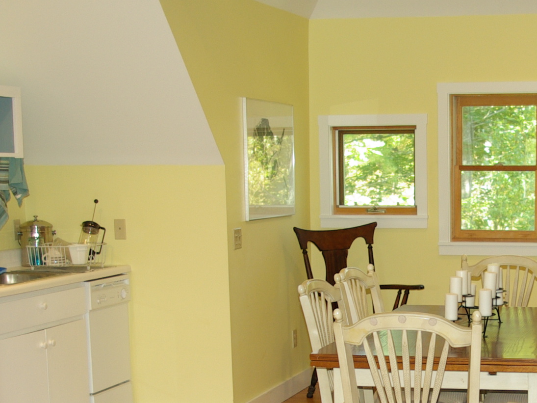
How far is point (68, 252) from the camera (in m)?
6.155
